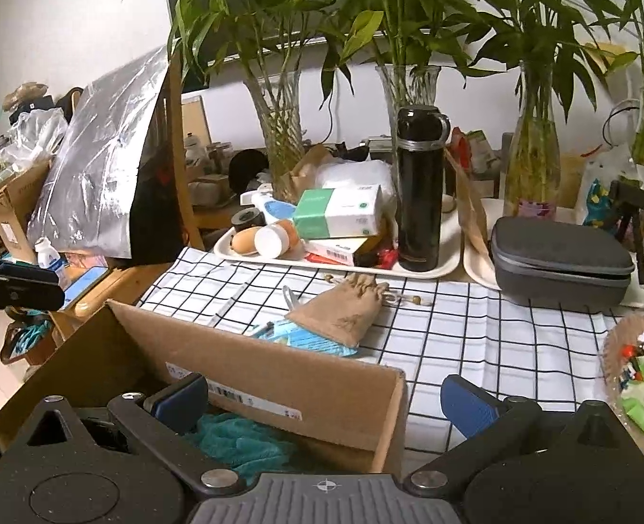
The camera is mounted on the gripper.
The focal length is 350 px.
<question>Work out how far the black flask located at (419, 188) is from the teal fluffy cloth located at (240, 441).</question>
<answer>The teal fluffy cloth located at (240, 441) lies at a distance from the black flask located at (419, 188) of about 38.6 cm.</answer>
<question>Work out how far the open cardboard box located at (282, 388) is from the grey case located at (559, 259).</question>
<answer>The grey case located at (559, 259) lies at a distance from the open cardboard box located at (282, 388) of about 37.4 cm.</answer>
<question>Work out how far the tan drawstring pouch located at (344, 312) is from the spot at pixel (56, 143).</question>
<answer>The spot at pixel (56, 143) lies at a distance from the tan drawstring pouch located at (344, 312) of about 106.0 cm.</answer>
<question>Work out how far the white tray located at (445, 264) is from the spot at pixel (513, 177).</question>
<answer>The spot at pixel (513, 177) lies at a distance from the white tray located at (445, 264) of about 22.1 cm.</answer>
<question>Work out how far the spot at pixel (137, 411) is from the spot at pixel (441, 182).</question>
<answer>The spot at pixel (441, 182) lies at a distance from the spot at pixel (137, 411) of about 47.2 cm.</answer>
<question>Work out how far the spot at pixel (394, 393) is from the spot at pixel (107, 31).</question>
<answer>The spot at pixel (107, 31) lies at a distance from the spot at pixel (394, 393) of about 184.3 cm.</answer>
